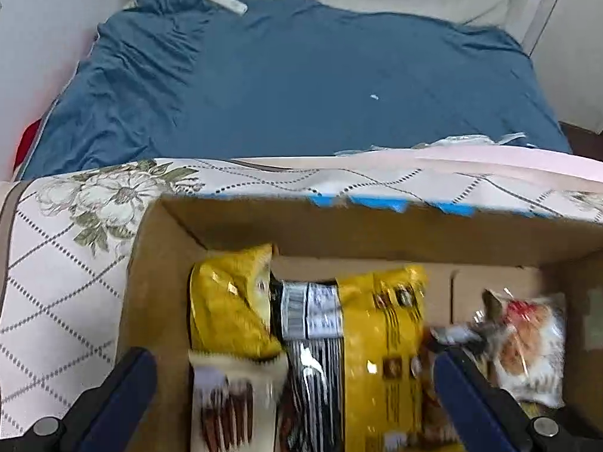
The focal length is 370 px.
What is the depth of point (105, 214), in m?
0.295
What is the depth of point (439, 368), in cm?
10.6
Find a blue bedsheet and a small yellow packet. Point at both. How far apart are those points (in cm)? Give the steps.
Blue bedsheet: pixel (291, 91), depth ≈ 88.5 cm
Small yellow packet: pixel (232, 312), depth ≈ 22.3 cm
Offset in the image plane ≈ 43.7 cm
Depth offset = 88.5 − 22.3 = 66.2 cm
Distance = √(offset in the image plane² + depth offset²) = √(43.7² + 66.2²) = 79.3 cm
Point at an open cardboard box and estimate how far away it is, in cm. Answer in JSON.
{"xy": [148, 294], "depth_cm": 19.3}
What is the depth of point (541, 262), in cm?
25.9
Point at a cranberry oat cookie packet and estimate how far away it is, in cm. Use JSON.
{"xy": [527, 347], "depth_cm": 23.5}
